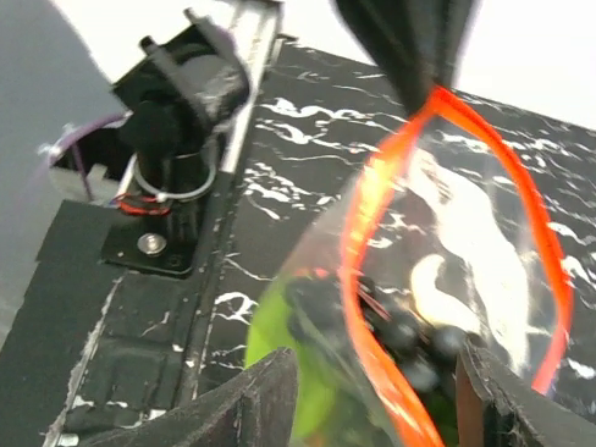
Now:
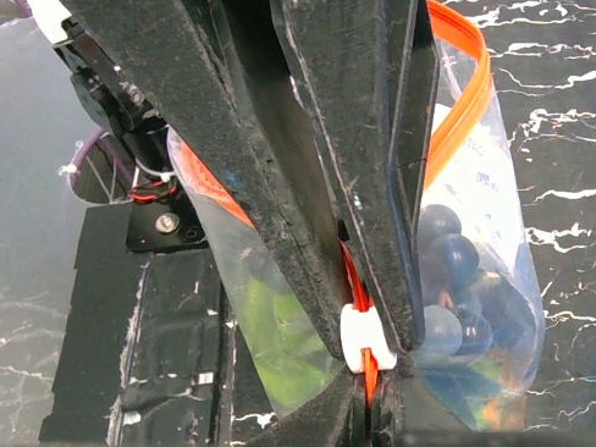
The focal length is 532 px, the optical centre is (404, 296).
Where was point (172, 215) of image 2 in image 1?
[159, 237]
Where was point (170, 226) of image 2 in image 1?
[153, 248]
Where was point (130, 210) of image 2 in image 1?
[111, 217]
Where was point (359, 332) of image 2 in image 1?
moved
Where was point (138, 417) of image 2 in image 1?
[76, 440]
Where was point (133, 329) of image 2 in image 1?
[91, 344]
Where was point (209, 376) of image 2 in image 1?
[162, 415]
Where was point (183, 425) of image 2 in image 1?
out of view
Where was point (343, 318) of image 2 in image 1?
moved
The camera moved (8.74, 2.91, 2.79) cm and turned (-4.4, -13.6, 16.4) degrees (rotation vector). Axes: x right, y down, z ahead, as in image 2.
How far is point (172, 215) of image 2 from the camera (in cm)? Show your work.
Match in image 1: (159, 237)
Lens distortion: small
Corrected for the turn = (159, 237) rotated by (4.4, 13.6, -16.4) degrees = (285, 251)
Shift in x = 285 - 172 = 113 px
Pixels from centre = 285 - 404 = -119 px
Depth = (focal length * move right - pixels from centre * move ahead) / shift = (532 * 8.74 - (-119) * 2.79) / 113 = (4649.68 - (-332.01)) / 113 = 4981.69 / 113 = 44.1 cm
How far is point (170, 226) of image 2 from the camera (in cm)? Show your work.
Match in image 1: (153, 248)
Lens distortion: small
Corrected for the turn = (153, 248) rotated by (4.4, 13.6, -16.4) degrees = (283, 263)
Shift in x = 283 - 170 = 113 px
Pixels from centre = 283 - 404 = -121 px
Depth = (focal length * move right - pixels from centre * move ahead) / shift = (532 * 8.74 - (-121) * 2.79) / 113 = (4649.68 - (-337.59)) / 113 = 4987.27 / 113 = 44.1 cm
